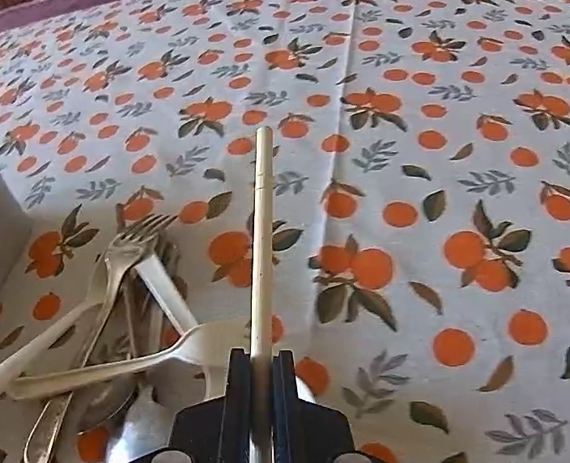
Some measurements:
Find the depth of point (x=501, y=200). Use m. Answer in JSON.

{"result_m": 0.289}

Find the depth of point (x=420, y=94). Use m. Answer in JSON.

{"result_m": 0.379}

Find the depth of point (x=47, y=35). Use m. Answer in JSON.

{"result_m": 0.666}

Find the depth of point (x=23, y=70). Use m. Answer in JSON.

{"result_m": 0.584}

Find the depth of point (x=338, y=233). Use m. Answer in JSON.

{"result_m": 0.291}

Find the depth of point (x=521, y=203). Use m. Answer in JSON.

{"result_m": 0.285}

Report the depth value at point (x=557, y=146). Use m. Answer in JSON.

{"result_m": 0.315}

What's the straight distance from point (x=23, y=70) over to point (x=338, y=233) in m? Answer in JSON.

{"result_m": 0.530}

